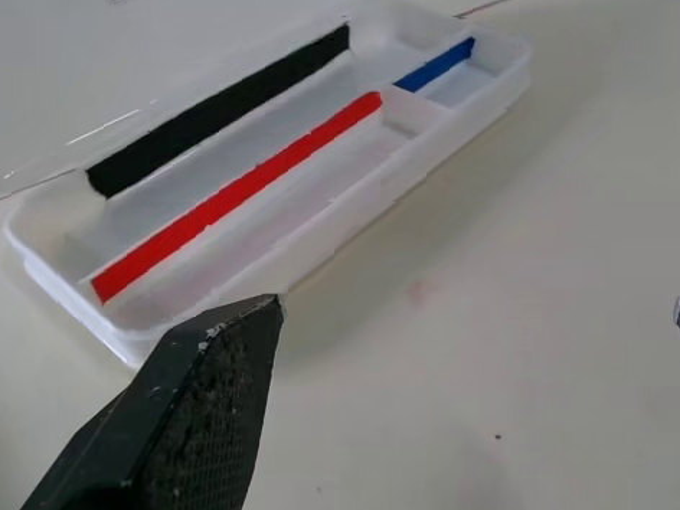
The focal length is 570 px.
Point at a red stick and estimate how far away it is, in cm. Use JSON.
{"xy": [232, 198], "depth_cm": 20.4}
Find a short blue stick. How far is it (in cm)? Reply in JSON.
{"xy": [434, 66], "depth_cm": 25.5}
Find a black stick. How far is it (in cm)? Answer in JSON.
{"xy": [218, 113], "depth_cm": 22.9}
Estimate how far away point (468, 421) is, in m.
0.15
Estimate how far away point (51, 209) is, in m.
0.21
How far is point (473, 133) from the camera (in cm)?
23.3
